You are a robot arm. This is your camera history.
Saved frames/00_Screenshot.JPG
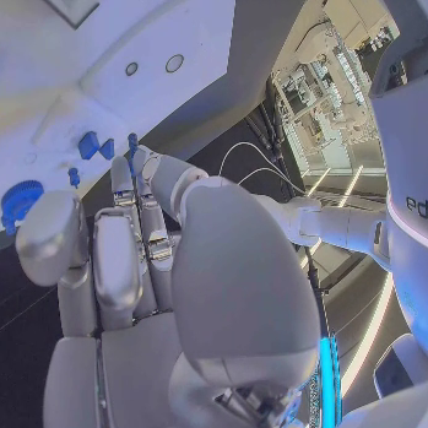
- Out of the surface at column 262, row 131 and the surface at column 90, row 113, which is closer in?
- the surface at column 90, row 113
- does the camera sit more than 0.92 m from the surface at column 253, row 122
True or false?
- false
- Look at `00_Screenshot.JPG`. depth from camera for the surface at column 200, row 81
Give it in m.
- approx. 0.222 m
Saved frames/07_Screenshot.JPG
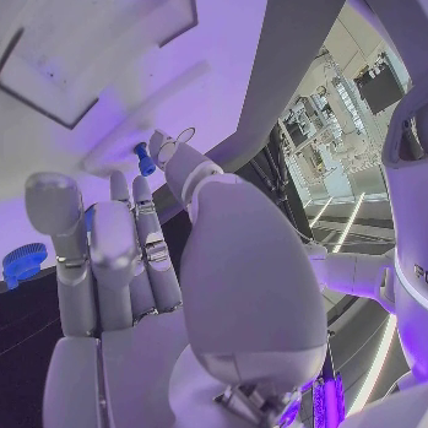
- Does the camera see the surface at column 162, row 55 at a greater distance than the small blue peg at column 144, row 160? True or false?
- false
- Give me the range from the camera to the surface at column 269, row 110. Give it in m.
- approx. 0.281 m
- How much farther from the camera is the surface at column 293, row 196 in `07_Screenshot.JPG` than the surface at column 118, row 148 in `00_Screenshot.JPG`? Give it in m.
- 1.183 m
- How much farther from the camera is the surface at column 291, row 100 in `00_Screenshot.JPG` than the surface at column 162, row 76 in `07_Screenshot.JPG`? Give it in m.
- 2.869 m
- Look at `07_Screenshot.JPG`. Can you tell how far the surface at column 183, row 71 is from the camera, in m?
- approx. 0.091 m
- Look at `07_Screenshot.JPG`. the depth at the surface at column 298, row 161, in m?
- approx. 3.305 m
